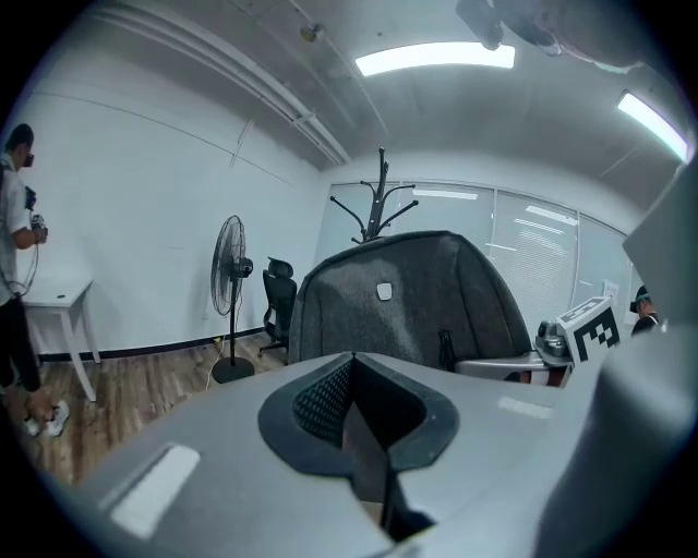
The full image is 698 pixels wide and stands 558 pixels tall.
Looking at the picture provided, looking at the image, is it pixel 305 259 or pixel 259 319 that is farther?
pixel 305 259

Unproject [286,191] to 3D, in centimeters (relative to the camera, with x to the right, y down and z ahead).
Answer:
(-83.7, -110.3, 188.9)

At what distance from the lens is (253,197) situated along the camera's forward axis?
5.127 feet

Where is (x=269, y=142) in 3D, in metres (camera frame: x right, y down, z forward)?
(-0.966, -1.600, 1.503)

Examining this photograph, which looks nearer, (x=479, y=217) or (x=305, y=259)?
(x=479, y=217)

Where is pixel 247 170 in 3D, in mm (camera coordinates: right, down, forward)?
(-1120, -1145, 1406)

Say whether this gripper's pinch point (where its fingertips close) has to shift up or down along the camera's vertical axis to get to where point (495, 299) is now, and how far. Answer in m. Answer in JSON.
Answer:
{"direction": "up", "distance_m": 0.027}

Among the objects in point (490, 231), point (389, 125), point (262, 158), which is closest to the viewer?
point (490, 231)

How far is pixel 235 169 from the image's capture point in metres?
1.30

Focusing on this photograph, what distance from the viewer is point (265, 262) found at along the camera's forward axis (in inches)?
74.16

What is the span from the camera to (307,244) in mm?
2323

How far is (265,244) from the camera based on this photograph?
183.0 cm

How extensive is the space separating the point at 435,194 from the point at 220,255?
6.862 feet

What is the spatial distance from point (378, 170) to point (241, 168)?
1.60 m

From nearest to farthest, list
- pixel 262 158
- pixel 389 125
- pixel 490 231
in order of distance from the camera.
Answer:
pixel 490 231 → pixel 262 158 → pixel 389 125

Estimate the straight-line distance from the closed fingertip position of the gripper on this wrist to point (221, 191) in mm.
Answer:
1945

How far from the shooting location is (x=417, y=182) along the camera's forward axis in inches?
65.39

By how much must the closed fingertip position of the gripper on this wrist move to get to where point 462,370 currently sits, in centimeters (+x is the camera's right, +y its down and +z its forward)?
(10.9, 4.4, 3.0)

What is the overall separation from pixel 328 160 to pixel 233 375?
298.9 centimetres

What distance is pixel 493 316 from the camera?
0.510ft

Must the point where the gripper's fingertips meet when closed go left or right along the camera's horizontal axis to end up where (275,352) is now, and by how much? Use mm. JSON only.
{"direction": "left", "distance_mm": 911}

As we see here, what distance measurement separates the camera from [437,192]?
1.56m

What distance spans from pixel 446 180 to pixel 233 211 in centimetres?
227.5

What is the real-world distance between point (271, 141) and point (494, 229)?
2642 mm

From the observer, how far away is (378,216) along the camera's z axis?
25.84 inches

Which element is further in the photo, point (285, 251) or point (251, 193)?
point (285, 251)

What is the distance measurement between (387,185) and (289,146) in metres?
1.38
